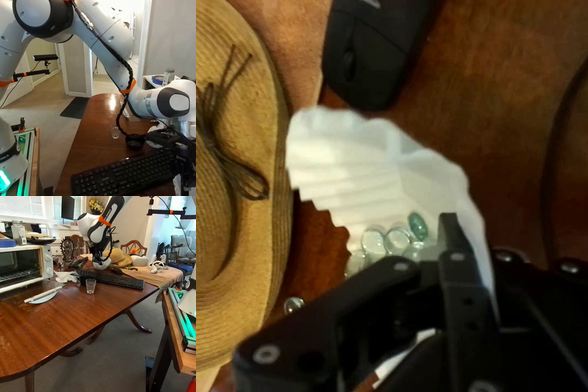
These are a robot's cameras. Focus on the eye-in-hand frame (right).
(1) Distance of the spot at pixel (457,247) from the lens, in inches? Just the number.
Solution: 5.3
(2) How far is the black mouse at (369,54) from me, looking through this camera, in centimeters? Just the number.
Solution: 21.7
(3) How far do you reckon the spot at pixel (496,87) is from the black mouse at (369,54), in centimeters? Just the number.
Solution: 7.0
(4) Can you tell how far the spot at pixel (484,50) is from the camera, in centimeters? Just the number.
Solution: 21.2
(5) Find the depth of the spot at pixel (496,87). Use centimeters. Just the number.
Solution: 21.2
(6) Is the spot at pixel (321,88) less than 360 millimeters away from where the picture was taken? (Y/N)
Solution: Y
